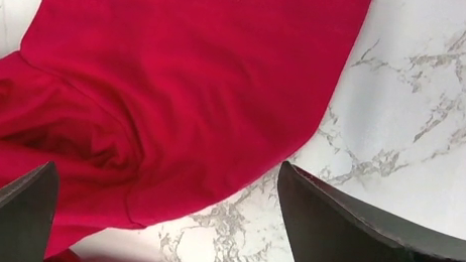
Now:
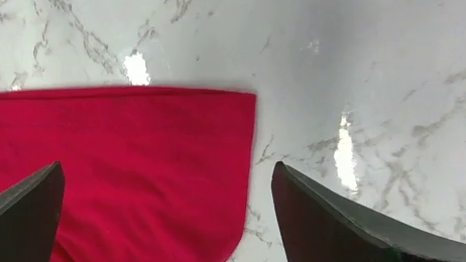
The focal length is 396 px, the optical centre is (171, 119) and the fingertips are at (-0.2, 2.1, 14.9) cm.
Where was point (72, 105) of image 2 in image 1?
out of view
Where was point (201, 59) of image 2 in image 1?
out of view
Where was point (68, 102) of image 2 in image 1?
out of view
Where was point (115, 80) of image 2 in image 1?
out of view
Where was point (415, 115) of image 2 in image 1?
out of view
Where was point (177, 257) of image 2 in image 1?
[243, 141]
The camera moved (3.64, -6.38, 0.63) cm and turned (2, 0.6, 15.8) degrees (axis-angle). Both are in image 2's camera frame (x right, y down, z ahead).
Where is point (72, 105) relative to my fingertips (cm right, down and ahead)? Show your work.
Same point in image 1: out of view, so can't triangulate
Depth by eye ≈ 20.3 cm
Right of the camera = (x - centre x) * depth / focal length = (72 - 171) * 20.3 / 396 = -5.1 cm
Down from the camera = (y - centre y) * depth / focal length = (105 - 119) * 20.3 / 396 = -0.7 cm
From the fingertips = (right, down, depth) - fingertips = (-5.1, -0.7, 20.3) - (-0.2, 2.1, 14.9) = (-4.9, -2.8, 5.4) cm
Is that point where the fingertips would close? no
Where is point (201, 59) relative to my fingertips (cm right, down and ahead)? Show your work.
Same point in image 1: out of view, so can't triangulate
Depth by eye ≈ 18.1 cm
Right of the camera = (x - centre x) * depth / focal length = (201 - 171) * 18.1 / 396 = 1.4 cm
Down from the camera = (y - centre y) * depth / focal length = (59 - 119) * 18.1 / 396 = -2.7 cm
From the fingertips = (right, down, depth) - fingertips = (1.4, -2.7, 18.1) - (-0.2, 2.1, 14.9) = (1.6, -4.8, 3.2) cm
Is that point where the fingertips would close? no
